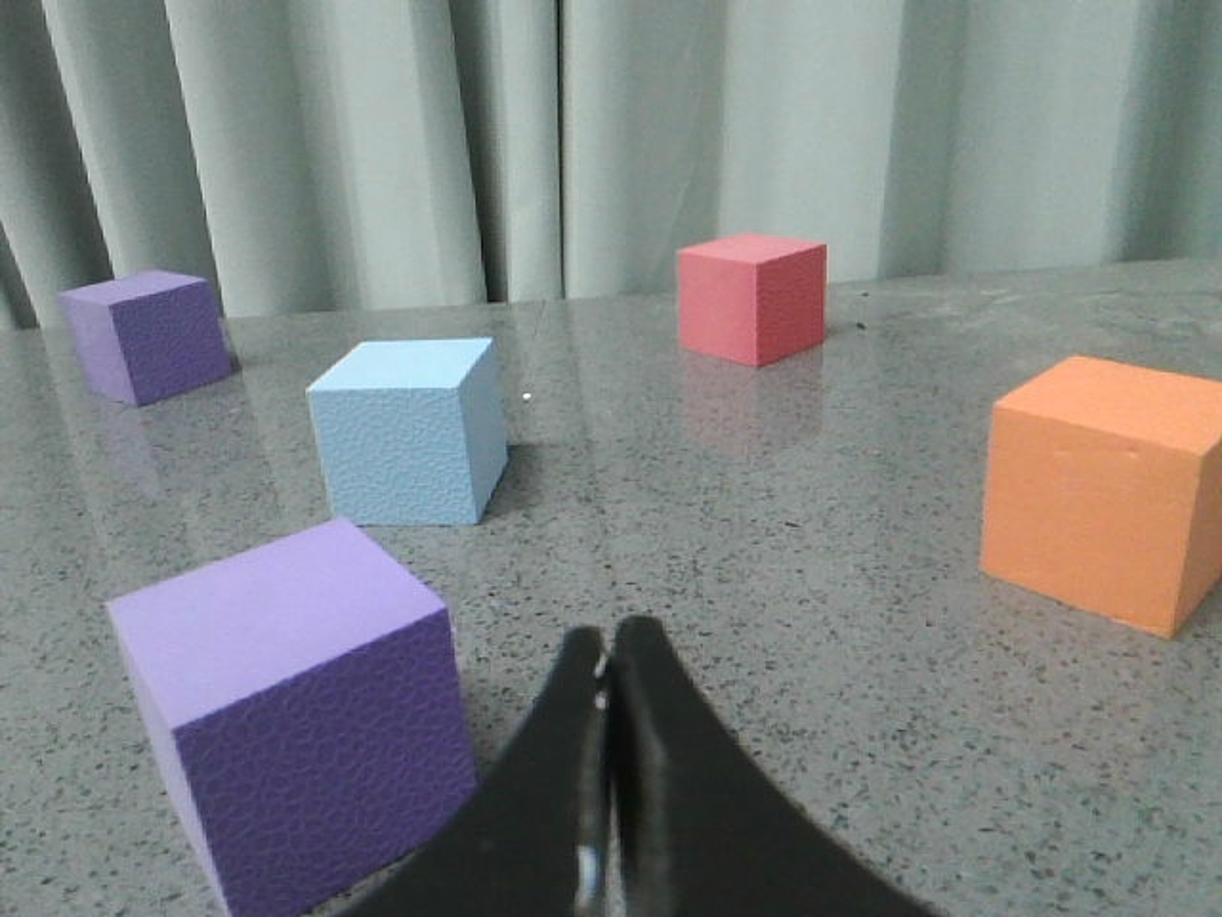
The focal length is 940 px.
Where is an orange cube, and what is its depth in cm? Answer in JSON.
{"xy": [1104, 449], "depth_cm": 27.7}
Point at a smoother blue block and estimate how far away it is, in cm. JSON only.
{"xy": [409, 419], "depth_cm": 36.3}
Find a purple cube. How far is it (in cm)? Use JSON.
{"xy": [294, 673], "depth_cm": 19.6}
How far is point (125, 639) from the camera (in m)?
0.21
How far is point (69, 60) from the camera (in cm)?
64.8
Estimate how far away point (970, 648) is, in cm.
28.5
